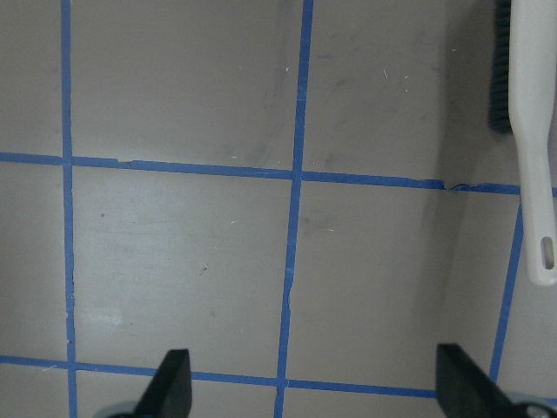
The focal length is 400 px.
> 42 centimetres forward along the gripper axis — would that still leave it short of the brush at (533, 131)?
no
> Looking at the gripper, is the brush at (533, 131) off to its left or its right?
right
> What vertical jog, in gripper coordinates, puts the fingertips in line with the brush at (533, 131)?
10.7 centimetres up
